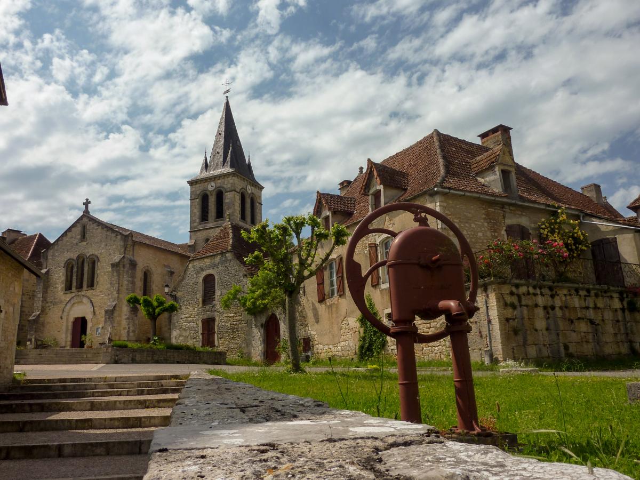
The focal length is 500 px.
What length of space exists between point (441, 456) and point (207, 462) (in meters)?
0.82

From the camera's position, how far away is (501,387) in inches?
321

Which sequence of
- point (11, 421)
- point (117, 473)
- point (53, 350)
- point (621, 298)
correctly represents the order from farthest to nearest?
point (53, 350) → point (621, 298) → point (11, 421) → point (117, 473)

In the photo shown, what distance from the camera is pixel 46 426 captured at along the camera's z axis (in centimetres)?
559

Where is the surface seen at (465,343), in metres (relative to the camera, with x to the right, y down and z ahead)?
(0.90, 0.64, 3.10)

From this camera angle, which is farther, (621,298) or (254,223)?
(254,223)

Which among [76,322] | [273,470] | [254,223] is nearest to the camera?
[273,470]

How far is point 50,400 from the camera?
6.81 metres

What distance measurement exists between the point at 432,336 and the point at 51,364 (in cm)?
2014

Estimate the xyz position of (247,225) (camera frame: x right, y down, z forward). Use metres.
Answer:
(-6.64, -1.30, 46.28)

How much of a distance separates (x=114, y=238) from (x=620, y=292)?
29730 mm

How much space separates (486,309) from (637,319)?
6961 mm

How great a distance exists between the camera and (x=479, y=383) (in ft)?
28.8

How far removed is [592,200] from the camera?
24625mm

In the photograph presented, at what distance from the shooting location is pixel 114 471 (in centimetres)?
394

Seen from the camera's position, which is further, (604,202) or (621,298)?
(604,202)

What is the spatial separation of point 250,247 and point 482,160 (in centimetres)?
1558

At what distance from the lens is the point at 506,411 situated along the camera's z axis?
5.34 metres

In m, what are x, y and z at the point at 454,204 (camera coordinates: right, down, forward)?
(4.63, -1.24, 17.31)

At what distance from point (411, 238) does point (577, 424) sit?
2566 millimetres

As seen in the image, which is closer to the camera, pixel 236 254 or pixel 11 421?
pixel 11 421

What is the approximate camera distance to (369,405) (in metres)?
5.39

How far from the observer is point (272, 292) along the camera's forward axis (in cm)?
2200
